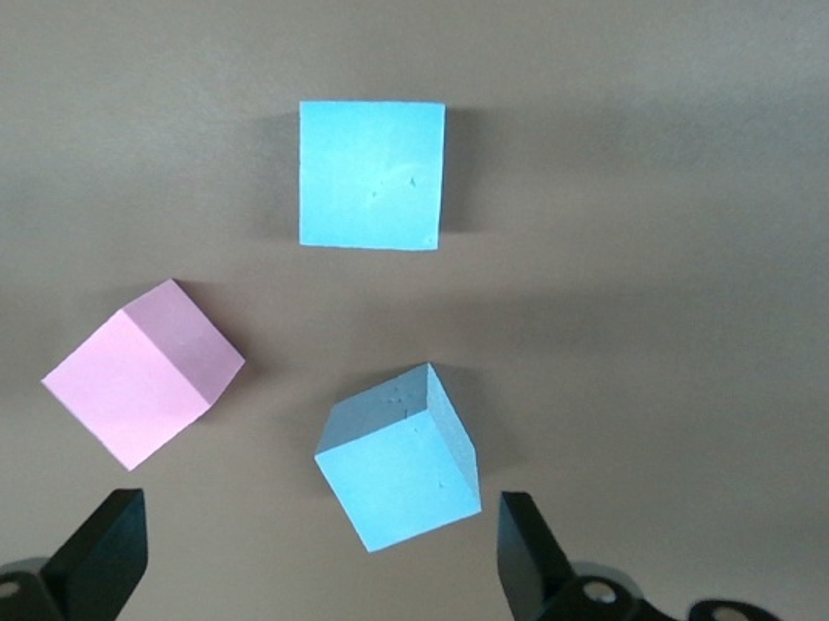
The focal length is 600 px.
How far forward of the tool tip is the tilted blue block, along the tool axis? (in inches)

~4.6 inches

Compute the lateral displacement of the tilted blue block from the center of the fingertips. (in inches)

right 1.1 inches

